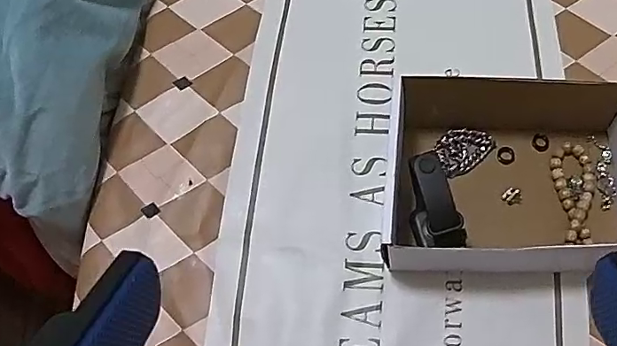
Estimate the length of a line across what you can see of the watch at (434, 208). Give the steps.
Physical size ≈ 6.2 cm
Edges: (422, 153), (443, 247)
Apparent size = √((443 - 422)² + (247 - 153)²) = 96 px
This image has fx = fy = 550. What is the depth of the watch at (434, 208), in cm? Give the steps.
Distance from the camera = focal length · physical size / apparent size = 550 · 6.2 / 96 = 35.5 cm
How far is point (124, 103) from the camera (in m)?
0.452
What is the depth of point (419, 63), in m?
0.456
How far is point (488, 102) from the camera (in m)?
0.387
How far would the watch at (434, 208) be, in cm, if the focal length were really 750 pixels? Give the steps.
Distance from the camera = focal length · physical size / apparent size = 750 · 6.2 / 96 = 48.4 cm
